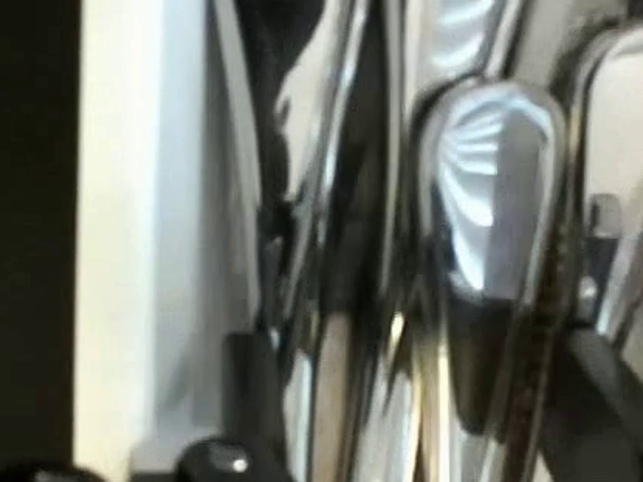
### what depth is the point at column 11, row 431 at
approx. 7.5 inches

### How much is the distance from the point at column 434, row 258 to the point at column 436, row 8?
approx. 1.3 inches

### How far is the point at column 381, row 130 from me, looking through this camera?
approx. 6.3 inches

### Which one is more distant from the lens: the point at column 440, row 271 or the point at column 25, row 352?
the point at column 25, row 352

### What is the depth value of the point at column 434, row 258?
approx. 6.4 inches

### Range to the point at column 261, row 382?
approx. 5.9 inches

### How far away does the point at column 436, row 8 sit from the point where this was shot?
approx. 6.1 inches

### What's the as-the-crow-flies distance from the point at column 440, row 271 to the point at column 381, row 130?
approx. 0.8 inches

